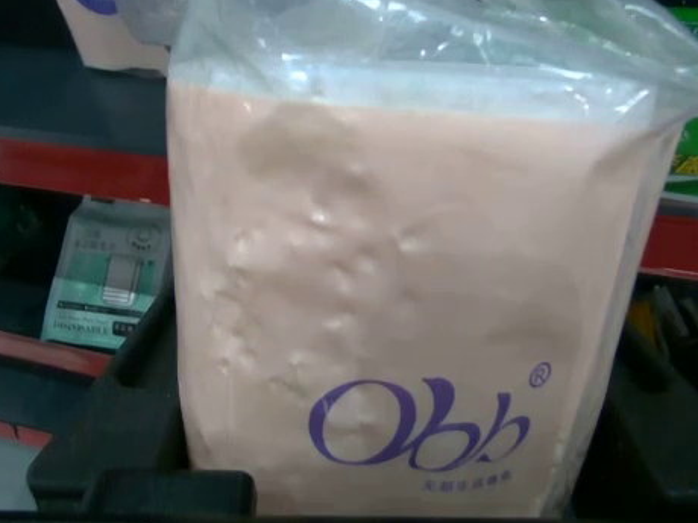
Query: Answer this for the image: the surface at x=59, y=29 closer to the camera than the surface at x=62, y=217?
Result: Yes.
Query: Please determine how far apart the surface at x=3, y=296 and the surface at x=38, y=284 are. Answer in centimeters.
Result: Approx. 6 centimeters.
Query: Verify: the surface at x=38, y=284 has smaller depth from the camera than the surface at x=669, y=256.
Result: No.
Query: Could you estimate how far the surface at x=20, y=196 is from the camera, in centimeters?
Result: Approx. 86 centimeters.
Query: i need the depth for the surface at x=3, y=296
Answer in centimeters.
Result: Approx. 83 centimeters.
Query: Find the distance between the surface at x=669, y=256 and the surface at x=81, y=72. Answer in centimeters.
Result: Approx. 52 centimeters.
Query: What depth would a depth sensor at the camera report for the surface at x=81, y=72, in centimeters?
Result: Approx. 47 centimeters.
